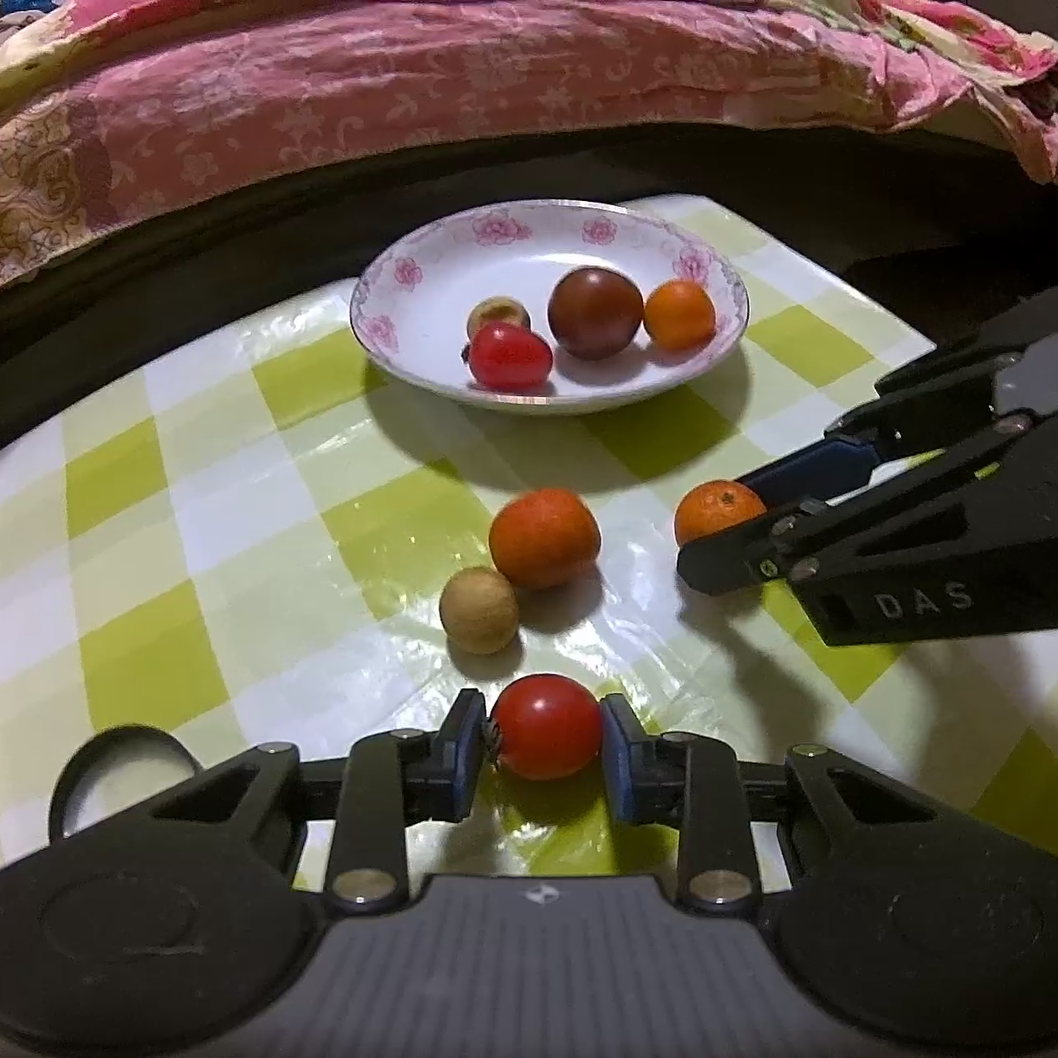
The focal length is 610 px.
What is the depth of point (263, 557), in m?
0.208
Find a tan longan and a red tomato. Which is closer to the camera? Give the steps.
Tan longan: at (478, 611), depth ≈ 17.5 cm
Red tomato: at (547, 726), depth ≈ 13.8 cm
Comparison: 13.8 < 17.5
Closer to the camera: red tomato
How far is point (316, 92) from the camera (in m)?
0.235
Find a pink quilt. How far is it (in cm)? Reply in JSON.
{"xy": [373, 89], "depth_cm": 24.8}
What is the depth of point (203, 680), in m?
0.177
